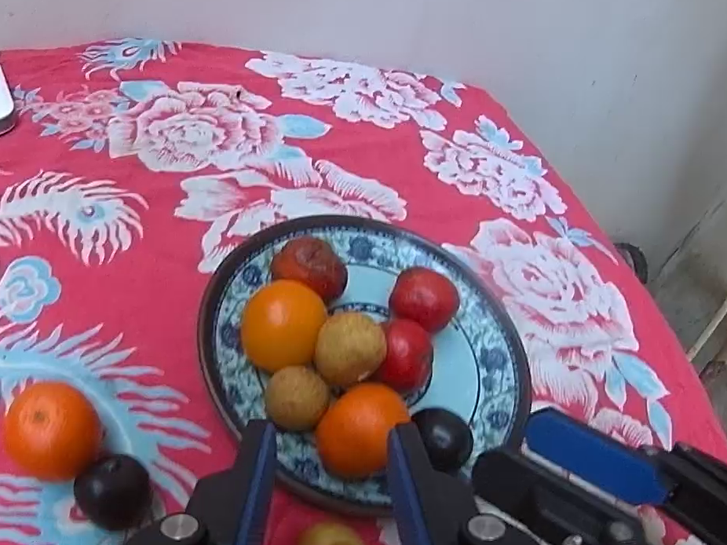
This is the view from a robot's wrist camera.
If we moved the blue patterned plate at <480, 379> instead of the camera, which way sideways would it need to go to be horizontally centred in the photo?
Left.
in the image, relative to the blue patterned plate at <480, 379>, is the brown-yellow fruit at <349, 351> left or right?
Left.
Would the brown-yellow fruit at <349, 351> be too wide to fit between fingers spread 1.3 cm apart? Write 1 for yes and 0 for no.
1
